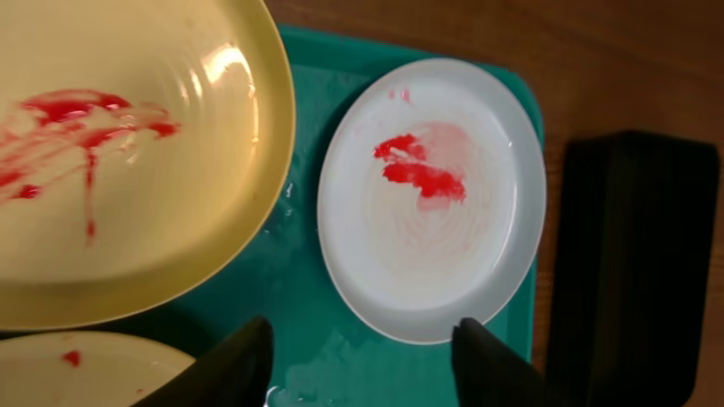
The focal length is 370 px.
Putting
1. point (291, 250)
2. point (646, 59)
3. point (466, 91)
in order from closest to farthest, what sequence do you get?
point (291, 250)
point (466, 91)
point (646, 59)

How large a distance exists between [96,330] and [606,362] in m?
0.440

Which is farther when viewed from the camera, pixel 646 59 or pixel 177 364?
pixel 646 59

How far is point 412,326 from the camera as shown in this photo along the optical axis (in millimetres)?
248

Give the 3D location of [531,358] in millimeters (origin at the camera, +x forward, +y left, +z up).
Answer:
(327, -150, -138)

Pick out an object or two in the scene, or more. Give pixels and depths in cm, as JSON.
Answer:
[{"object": "pale plate", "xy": [430, 198], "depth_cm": 25.6}, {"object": "yellow-green plate", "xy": [125, 158], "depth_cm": 17.0}]

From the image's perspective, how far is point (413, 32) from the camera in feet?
0.809

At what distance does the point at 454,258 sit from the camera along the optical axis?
271 mm

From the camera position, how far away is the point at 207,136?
183mm

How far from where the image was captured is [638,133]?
12.05 inches

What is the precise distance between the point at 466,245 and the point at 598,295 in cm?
13.2

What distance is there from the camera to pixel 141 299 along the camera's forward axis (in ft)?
0.560

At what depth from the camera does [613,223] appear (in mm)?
361

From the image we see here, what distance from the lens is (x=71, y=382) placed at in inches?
6.71

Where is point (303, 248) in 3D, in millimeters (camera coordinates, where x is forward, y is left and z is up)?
(222, 36, -26)

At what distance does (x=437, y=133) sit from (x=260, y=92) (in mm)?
125

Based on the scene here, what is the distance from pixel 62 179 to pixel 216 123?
0.230 ft

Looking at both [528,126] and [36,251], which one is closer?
[36,251]
